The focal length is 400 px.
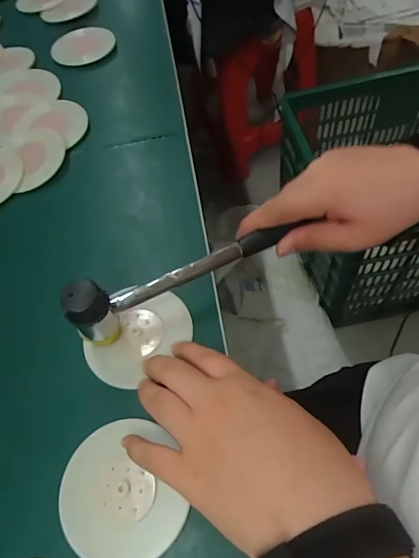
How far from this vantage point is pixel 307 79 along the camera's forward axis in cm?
127.0

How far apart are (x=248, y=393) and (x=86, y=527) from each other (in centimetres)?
13.7

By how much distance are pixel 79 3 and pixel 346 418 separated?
0.691 meters

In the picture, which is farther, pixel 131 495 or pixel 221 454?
pixel 131 495

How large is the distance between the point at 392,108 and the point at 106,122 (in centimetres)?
86.0

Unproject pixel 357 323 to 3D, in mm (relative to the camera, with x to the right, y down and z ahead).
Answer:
(393, 118, 1067)

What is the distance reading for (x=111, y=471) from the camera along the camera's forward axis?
270 mm

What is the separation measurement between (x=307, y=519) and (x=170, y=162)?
0.350m

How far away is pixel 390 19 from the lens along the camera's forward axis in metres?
1.401

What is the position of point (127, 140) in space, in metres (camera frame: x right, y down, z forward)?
(-0.092, -0.155, 0.452)

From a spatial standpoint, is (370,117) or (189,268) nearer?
(189,268)

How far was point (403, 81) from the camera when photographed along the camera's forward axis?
98.0 centimetres

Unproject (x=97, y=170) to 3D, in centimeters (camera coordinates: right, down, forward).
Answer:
(-12.1, -11.7, 43.4)

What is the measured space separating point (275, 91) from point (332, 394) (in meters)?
1.006

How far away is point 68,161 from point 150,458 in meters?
0.333

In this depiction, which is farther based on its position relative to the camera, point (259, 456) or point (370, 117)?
point (370, 117)

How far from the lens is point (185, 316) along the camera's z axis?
1.087 feet

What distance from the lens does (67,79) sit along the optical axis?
0.516 m

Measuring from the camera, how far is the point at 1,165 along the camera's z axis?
43.4 cm

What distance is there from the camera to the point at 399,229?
29.8 centimetres

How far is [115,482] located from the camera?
265 millimetres

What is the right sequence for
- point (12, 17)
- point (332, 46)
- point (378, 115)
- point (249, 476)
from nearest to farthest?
point (249, 476)
point (12, 17)
point (378, 115)
point (332, 46)

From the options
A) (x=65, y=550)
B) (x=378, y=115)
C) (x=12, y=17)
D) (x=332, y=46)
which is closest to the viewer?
(x=65, y=550)
